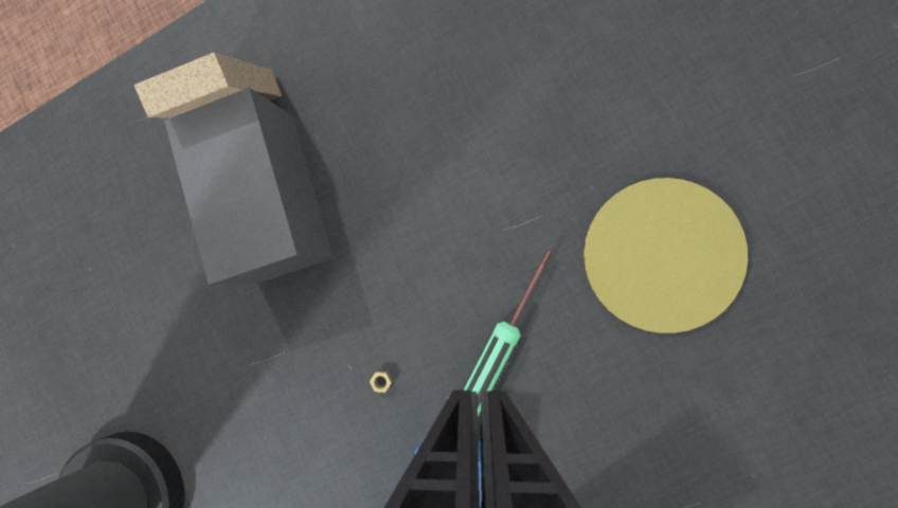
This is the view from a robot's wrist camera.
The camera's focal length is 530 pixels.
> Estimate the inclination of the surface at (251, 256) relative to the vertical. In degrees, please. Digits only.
90
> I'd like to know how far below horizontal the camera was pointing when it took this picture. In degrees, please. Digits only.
81
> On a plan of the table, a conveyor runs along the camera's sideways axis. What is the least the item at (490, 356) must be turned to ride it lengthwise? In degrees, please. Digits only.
63
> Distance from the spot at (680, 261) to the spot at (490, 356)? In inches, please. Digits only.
5.2
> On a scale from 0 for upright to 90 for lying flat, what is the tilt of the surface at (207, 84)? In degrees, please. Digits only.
74
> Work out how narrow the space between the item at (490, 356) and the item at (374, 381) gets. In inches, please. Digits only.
1.7
